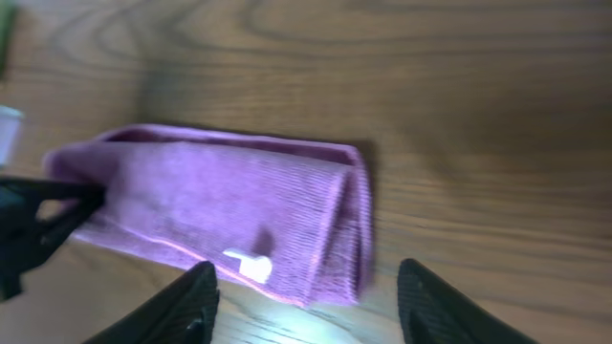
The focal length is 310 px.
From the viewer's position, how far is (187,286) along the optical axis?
0.246ft

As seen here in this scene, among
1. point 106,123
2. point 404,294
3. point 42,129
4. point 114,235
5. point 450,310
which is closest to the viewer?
point 450,310

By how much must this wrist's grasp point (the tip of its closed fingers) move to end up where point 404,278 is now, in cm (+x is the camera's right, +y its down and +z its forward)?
(2.9, -0.4, -0.5)

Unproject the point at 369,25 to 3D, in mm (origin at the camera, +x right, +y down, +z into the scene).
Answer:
(48, -105, 223)

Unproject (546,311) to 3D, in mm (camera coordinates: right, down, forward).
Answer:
(127, 73, 160)

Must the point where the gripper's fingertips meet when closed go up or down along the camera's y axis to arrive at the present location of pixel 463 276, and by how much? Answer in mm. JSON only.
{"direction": "down", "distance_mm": 26}

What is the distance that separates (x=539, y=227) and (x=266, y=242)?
0.157 meters

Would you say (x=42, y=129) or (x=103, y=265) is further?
(x=42, y=129)

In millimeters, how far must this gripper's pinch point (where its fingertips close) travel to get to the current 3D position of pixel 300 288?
97

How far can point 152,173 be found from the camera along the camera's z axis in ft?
0.838

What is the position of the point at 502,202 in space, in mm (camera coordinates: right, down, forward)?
(113, 18, 175)

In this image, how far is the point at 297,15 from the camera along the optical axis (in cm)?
24.9

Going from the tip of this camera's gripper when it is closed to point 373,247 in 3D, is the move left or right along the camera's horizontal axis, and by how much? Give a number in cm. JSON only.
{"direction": "right", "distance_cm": 4.5}

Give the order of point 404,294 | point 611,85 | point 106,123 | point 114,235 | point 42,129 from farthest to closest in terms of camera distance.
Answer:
point 42,129, point 106,123, point 114,235, point 611,85, point 404,294

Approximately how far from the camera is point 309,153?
0.731 feet

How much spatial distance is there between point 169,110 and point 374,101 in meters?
0.187

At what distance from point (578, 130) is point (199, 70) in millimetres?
277

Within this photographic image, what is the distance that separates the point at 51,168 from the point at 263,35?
233 millimetres

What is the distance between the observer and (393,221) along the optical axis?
0.643 ft

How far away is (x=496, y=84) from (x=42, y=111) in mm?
466

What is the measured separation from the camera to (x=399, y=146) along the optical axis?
0.202 m

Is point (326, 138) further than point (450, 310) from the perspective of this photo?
Yes

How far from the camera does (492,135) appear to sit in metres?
0.182

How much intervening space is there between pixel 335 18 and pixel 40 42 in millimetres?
397

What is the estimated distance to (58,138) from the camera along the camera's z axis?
0.345 meters

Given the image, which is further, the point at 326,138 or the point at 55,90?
the point at 55,90

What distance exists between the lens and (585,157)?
0.537 feet
